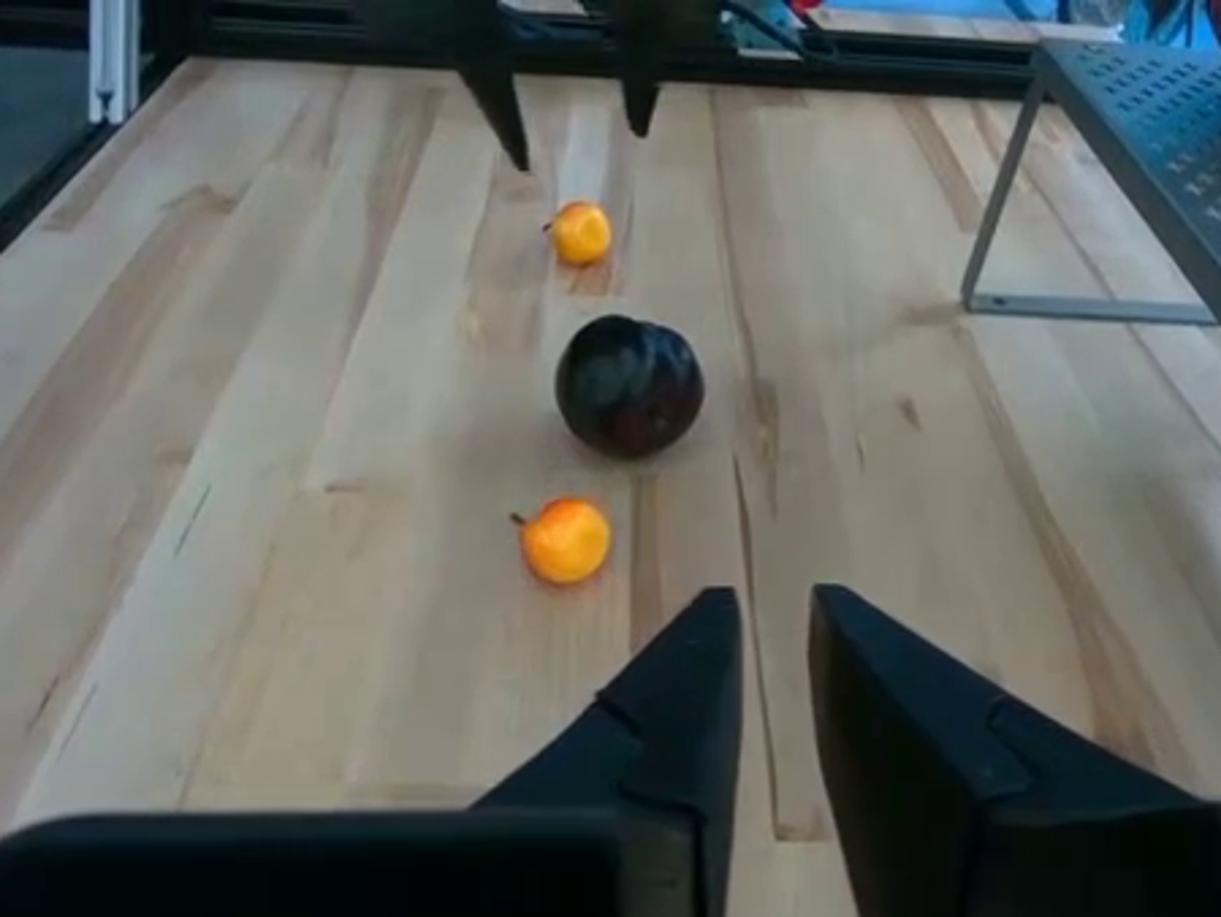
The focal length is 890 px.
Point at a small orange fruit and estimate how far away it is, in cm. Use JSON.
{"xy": [565, 533], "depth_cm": 31.5}
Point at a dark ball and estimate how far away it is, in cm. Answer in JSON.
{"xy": [633, 389], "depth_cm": 34.2}
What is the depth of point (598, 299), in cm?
46.1
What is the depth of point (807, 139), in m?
0.617
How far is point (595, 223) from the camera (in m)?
0.471
